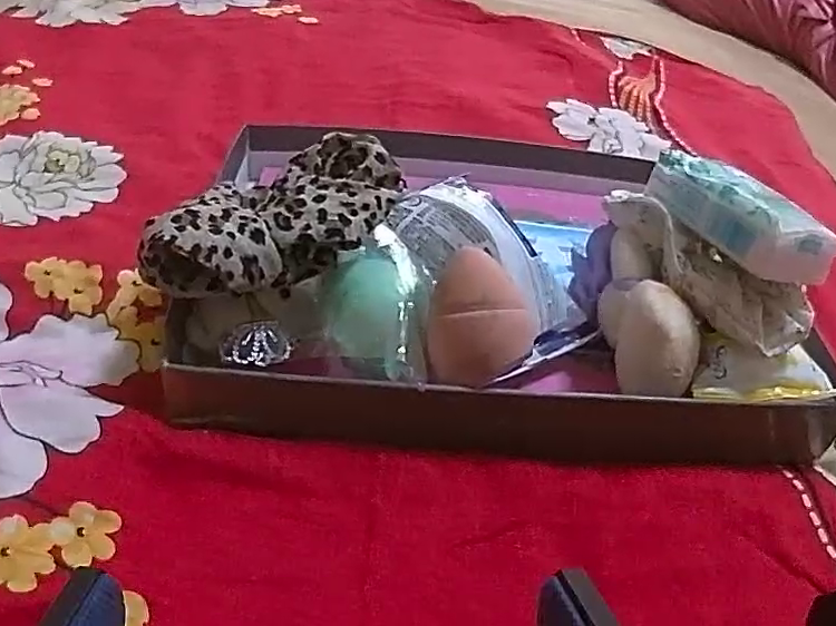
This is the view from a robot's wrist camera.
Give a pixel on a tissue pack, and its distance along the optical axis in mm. (738,213), 227 millimetres
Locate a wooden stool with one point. This photo doesn't show any wooden stool.
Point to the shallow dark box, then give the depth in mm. (493,412), 245 millimetres
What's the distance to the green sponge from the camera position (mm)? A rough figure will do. around 242 millimetres
